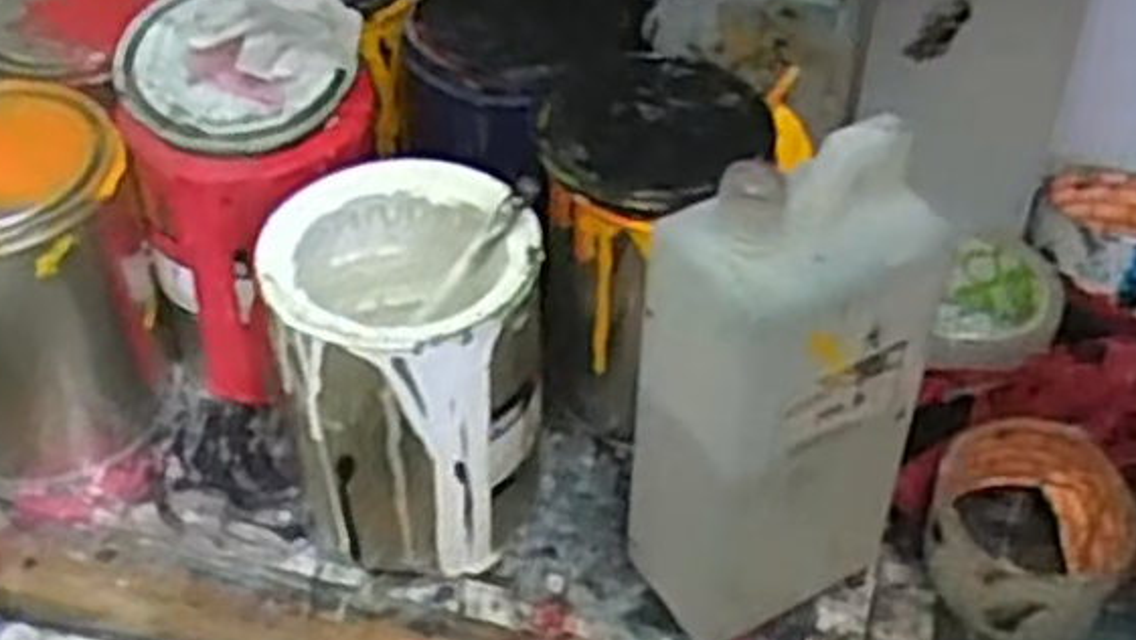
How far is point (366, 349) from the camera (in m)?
0.571
